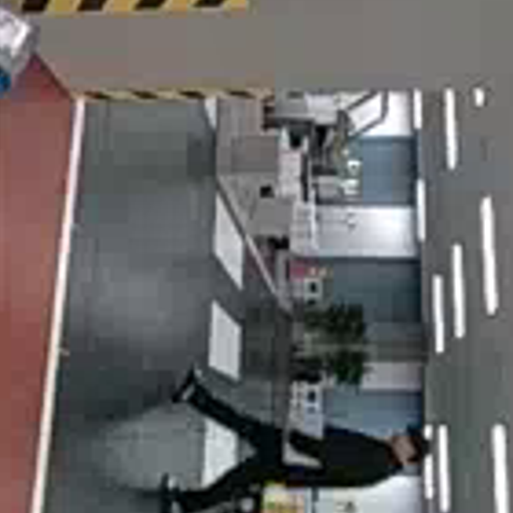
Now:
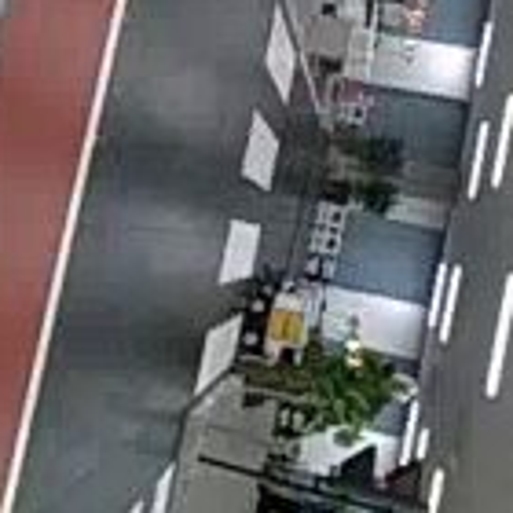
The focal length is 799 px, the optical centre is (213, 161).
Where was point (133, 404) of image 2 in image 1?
out of view
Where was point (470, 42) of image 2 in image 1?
[406, 201]
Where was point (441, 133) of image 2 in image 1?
[398, 293]
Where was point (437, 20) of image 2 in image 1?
[371, 185]
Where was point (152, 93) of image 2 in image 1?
[108, 299]
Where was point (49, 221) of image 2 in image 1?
[22, 445]
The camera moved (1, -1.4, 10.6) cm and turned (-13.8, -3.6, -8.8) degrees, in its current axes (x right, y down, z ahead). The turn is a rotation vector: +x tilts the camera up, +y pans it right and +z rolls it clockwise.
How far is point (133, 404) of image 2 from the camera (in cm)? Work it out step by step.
In image 1: out of view, so can't triangulate
Depth ≈ 451.6 cm
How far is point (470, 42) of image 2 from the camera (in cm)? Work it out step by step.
In image 1: (406, 201)
Lens distortion: small
Without the rotation = (406, 201) rotated by (13.8, 3.6, 8.8) degrees = (469, 41)
Shift in x = 469 - 470 = -1 px, too small to triangulate
Depth ≈ 1380.5 cm
